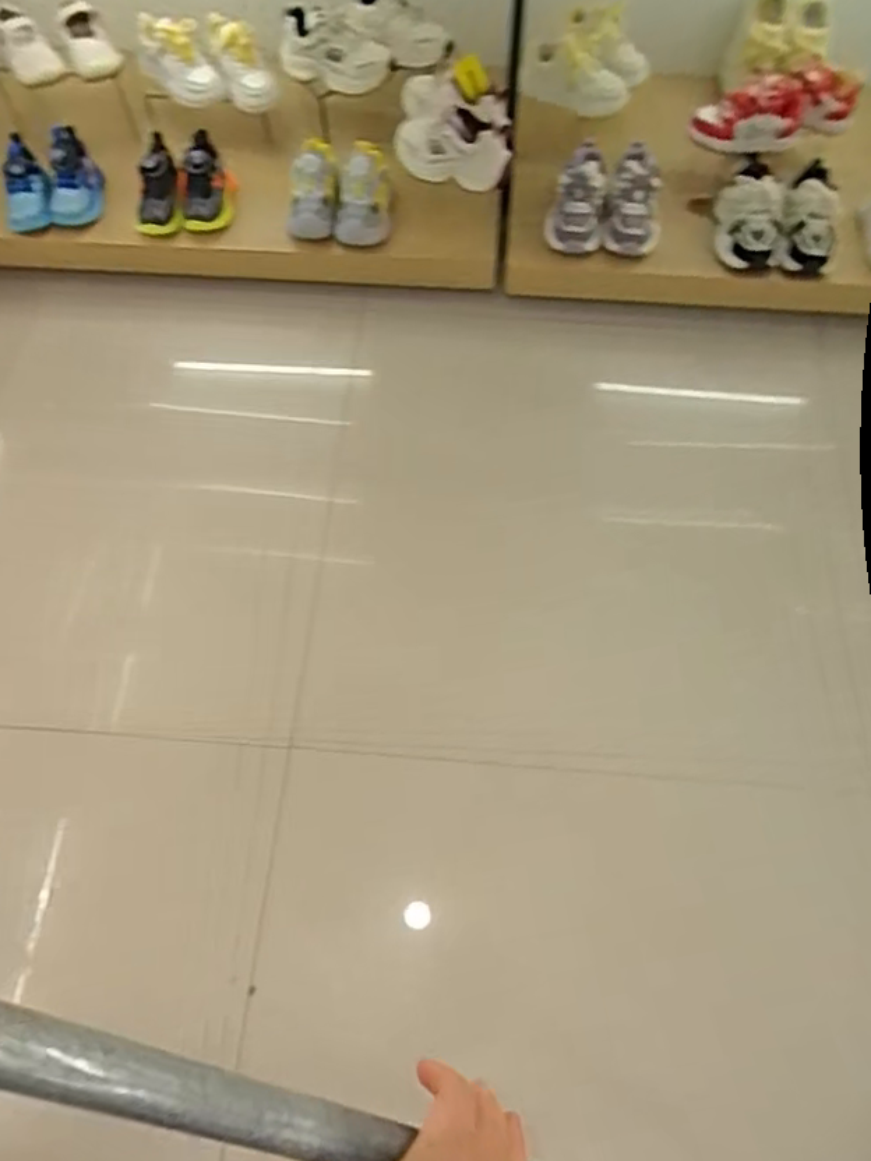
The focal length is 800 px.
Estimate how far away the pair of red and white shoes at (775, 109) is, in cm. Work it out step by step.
Opposite edges: (691, 139), (861, 83)
Actual size across the view: about 28.8 cm
Size in pixels = sqrt((861 - 691)^2 + (139 - 83)^2) = 179 px
Depth = focal length * actual size / size in pixels = 800 * 28.8 / 179 = 128.7 cm
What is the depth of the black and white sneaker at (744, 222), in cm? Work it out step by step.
Opposite edges: (753, 157), (740, 273)
Actual size across the view: about 18.7 cm
Size in pixels = sqrt((753 - 740)^2 + (273 - 157)^2) = 117 px
Depth = focal length * actual size / size in pixels = 800 * 18.7 / 117 = 127.9 cm
